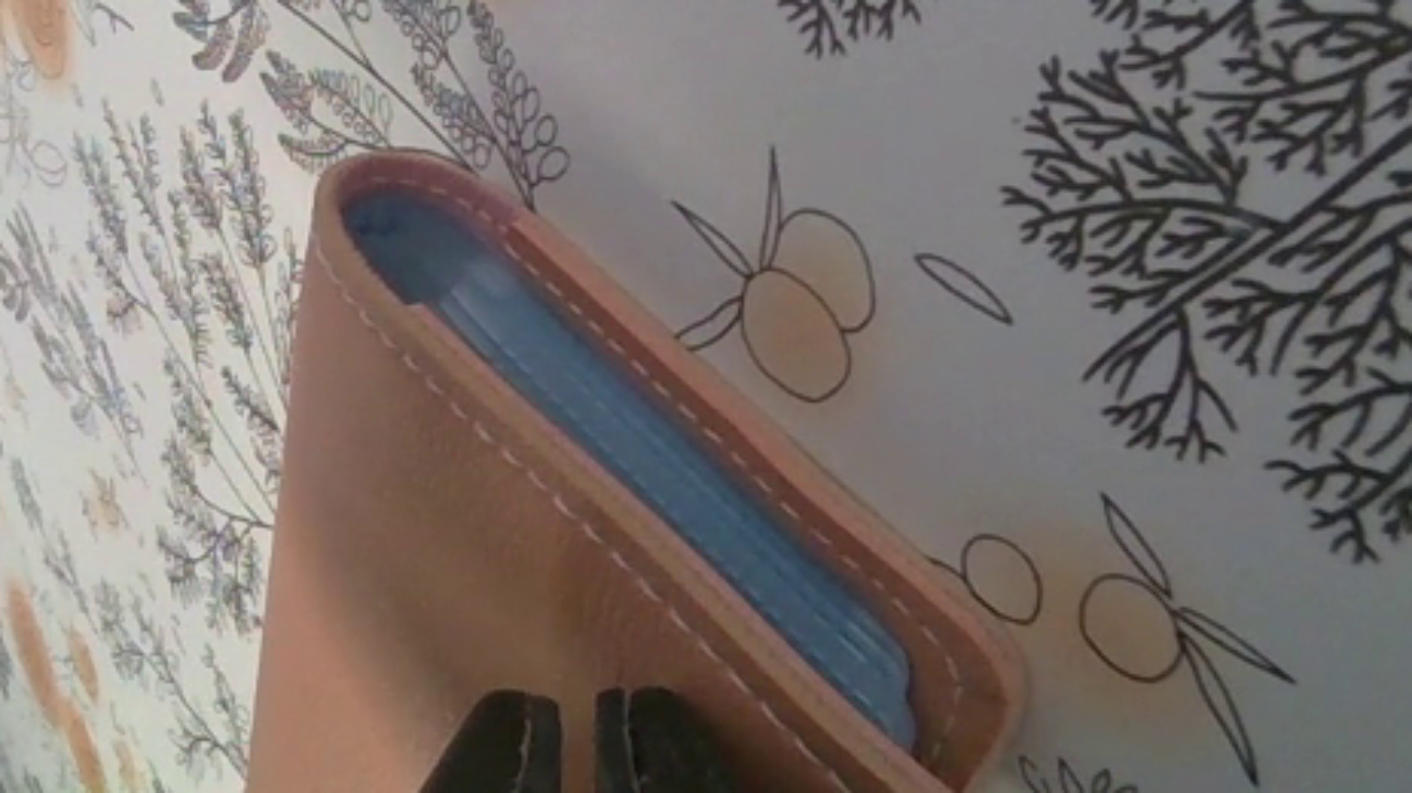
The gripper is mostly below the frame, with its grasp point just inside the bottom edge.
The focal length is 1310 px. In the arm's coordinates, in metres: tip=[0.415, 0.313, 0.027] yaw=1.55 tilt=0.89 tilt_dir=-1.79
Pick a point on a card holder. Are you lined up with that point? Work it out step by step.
Card holder: pixel (483, 556)
Going straight down, the gripper lands at: (777, 668)
Offset right in the picture ≈ -0.016 m
Offset up in the picture ≈ 0.010 m
Picture right, in the arm's axes = (cos(yaw), sin(yaw)) = (cos(1.55), sin(1.55)) = (0.021, 1.000)
Picture up, in the arm's axes = (-sin(yaw), cos(yaw)) = (-1.000, 0.021)
Move = offset right × picture right + offset up × picture up = -0.016 × (0.021, 1.000) + 0.010 × (-1.000, 0.021) = (-0.010, -0.016) m
Target = tip + move = (0.415, 0.313) + (-0.010, -0.016) = (0.405, 0.297) m
Distance to move = √((-0.010)² + (-0.016)²) = 0.019 m
Lined up (within 0.02 m)? 0.019 < 0.02, so yes
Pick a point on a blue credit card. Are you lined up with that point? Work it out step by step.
Blue credit card: pixel (446, 272)
Going straight down, the gripper lands at: (777, 668)
Offset right in the picture ≈ -0.031 m
Offset up in the picture ≈ 0.029 m
Picture right, in the arm's axes = (cos(yaw), sin(yaw)) = (cos(1.55), sin(1.55)) = (0.021, 1.000)
Picture up, in the arm's axes = (-sin(yaw), cos(yaw)) = (-1.000, 0.021)
Move = offset right × picture right + offset up × picture up = -0.031 × (0.021, 1.000) + 0.029 × (-1.000, 0.021) = (-0.030, -0.030) m
Target = tip + move = (0.415, 0.313) + (-0.030, -0.030) = (0.385, 0.283) m
Distance to move = √((-0.030)² + (-0.030)²) = 0.042 m
Lined up (within 0.02 m)? 0.042 ≥ 0.02, so no
